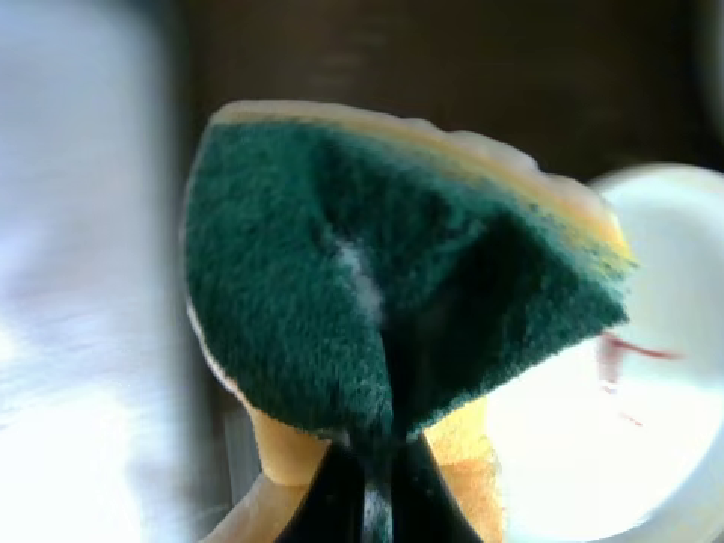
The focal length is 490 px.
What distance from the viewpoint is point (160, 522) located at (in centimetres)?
16.2

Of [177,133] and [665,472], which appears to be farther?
[665,472]

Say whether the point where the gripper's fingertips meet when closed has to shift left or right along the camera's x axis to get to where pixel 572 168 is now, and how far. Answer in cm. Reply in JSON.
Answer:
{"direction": "right", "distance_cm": 8.1}

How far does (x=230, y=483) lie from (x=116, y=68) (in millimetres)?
134

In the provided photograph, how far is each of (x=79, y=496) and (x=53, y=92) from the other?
12.0cm

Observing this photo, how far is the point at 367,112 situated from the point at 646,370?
169mm

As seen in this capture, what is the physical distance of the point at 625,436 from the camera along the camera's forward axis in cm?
21.8

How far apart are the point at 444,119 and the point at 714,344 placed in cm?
17.2

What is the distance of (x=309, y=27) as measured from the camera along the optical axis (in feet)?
0.52

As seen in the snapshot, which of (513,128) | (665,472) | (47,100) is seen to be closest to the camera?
(47,100)

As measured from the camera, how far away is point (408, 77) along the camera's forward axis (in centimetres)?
17.0

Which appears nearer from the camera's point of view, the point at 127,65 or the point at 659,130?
the point at 127,65

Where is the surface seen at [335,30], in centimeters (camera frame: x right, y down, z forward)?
(-0.9, -7.9, 16.1)

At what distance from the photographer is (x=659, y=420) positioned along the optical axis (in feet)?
0.73

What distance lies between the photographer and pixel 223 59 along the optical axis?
150 mm

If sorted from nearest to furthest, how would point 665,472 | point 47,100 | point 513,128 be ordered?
point 47,100 < point 513,128 < point 665,472

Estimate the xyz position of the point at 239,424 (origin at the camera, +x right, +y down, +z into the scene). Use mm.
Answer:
(-41, 51, 166)

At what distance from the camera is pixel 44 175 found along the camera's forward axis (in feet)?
0.46

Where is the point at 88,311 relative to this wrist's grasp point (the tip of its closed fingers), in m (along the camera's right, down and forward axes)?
(-0.084, -0.022, 0.052)

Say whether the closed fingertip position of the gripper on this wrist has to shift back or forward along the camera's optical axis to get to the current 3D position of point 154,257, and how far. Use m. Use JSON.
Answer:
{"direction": "forward", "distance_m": 0.054}

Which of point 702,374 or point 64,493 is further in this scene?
point 702,374

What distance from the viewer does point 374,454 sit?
76 mm

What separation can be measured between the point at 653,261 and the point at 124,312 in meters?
0.21

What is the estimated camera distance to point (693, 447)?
232 millimetres

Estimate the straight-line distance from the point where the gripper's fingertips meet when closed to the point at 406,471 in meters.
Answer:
0.02

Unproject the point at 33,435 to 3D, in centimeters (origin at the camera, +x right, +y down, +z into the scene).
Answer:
(-9.7, 4.8, 14.8)

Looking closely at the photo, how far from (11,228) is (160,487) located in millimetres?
91
